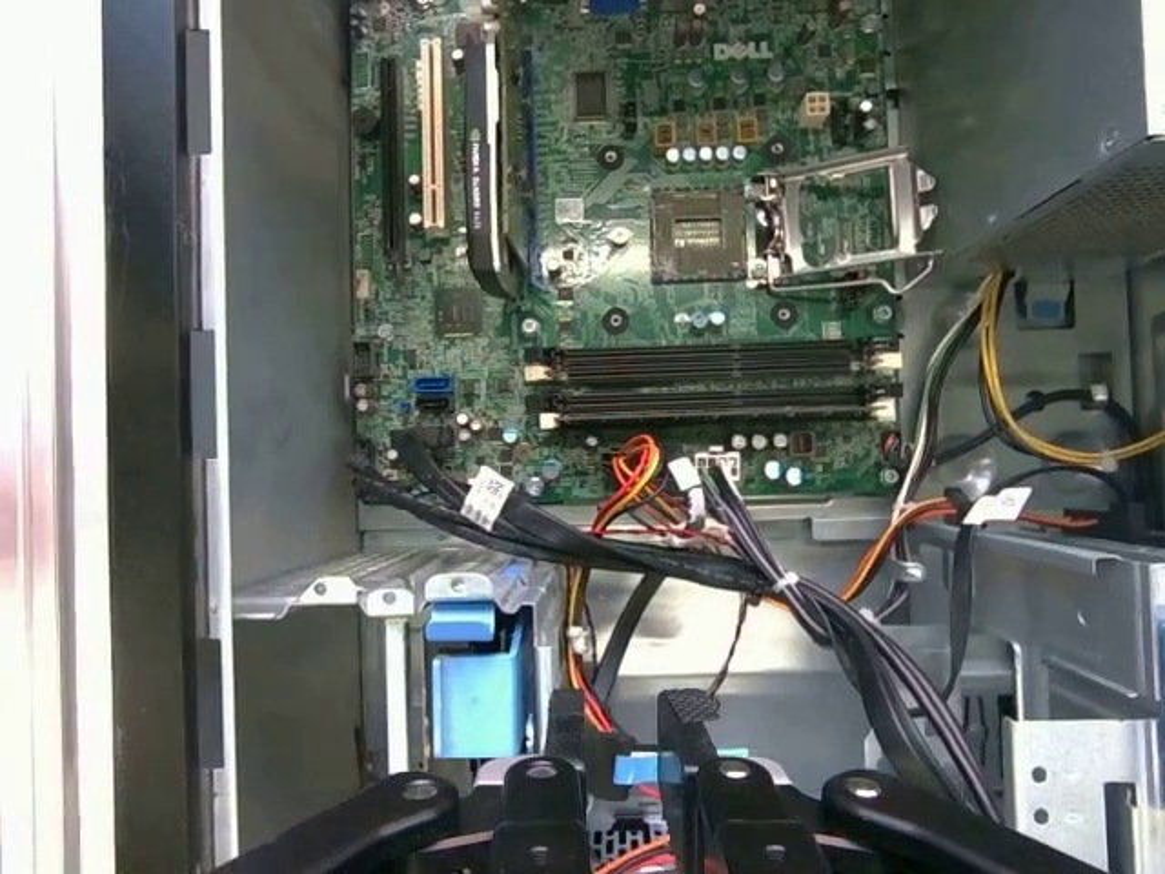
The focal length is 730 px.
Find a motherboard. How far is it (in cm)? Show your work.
Location: (625, 223)
Edges: (355, 251), (907, 251)
Size in pixels = 907 - 355 = 552 px
Physical size ≈ 24.2 cm
Depth = focal length * physical size / size in pixels = 730 * 24.2 / 552 = 32.0 cm
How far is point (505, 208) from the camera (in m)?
0.260
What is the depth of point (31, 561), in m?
0.357
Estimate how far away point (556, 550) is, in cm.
26.1
